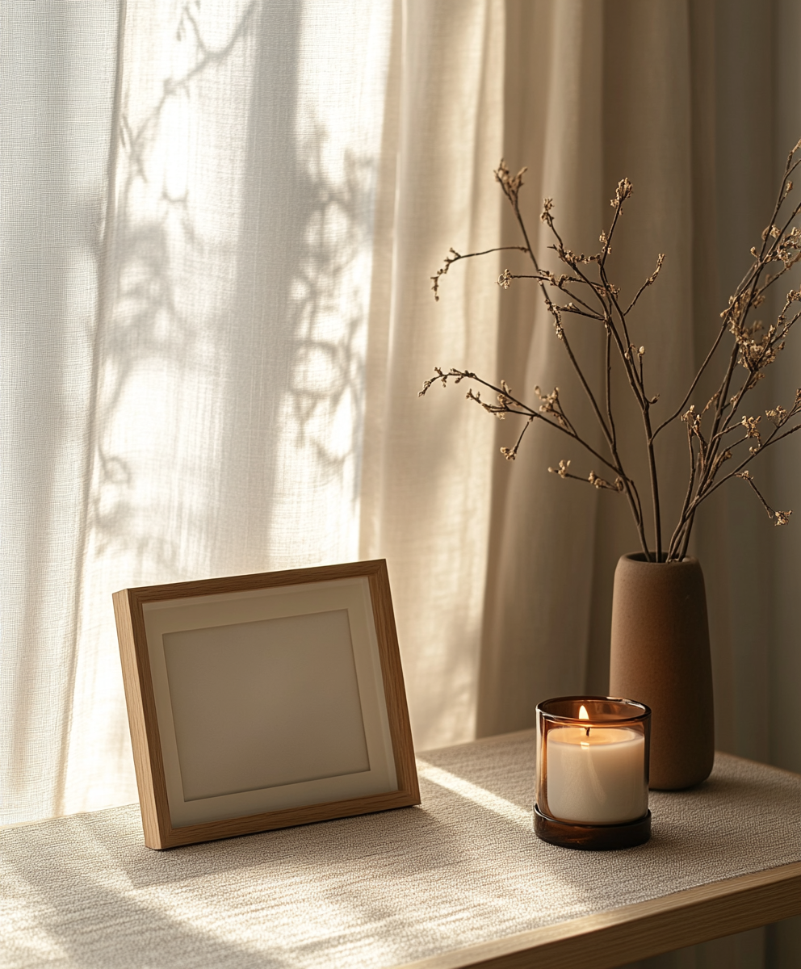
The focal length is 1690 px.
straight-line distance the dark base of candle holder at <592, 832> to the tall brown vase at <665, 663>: 0.17m
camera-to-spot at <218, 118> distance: 1.35m
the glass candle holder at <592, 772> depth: 1.20m
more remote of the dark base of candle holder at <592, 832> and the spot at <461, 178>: The spot at <461, 178>
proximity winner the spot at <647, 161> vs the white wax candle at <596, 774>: The white wax candle at <596, 774>
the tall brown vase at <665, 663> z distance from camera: 1.31m
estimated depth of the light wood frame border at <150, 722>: 1.23m
